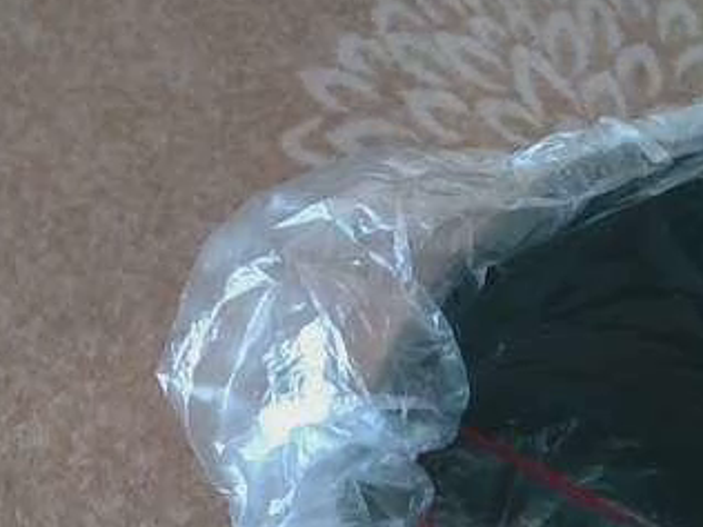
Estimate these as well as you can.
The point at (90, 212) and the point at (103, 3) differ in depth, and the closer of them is the point at (90, 212).
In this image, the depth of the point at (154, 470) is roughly 43.8 centimetres.
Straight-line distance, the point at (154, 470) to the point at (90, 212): 16.3 centimetres.
